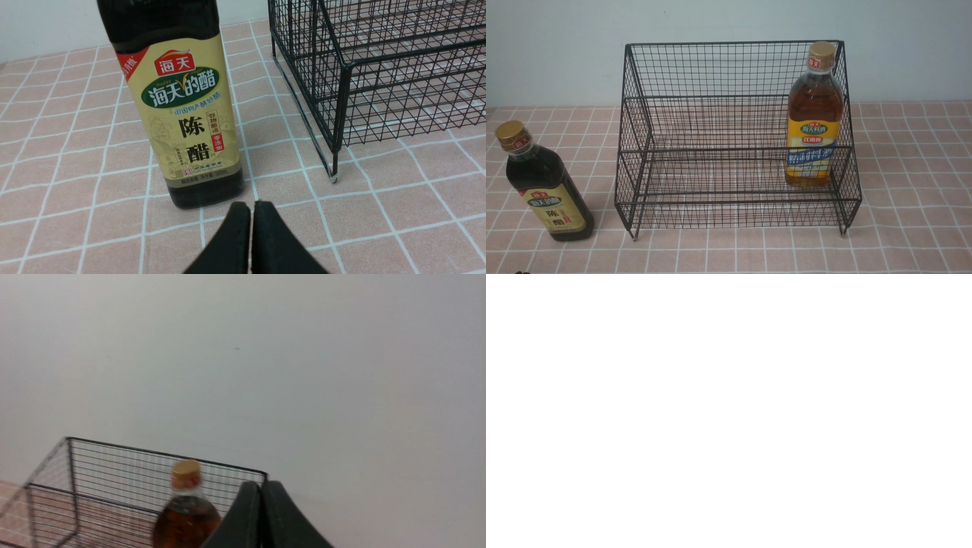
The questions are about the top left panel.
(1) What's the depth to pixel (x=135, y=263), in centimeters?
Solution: 25.7cm
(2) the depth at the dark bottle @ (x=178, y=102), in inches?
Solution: 8.4in
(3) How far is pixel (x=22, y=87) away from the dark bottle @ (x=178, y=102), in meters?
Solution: 0.378m
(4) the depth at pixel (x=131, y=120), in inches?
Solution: 15.7in
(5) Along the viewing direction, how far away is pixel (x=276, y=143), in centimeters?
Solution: 34.3cm
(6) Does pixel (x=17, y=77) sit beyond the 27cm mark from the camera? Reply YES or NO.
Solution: YES
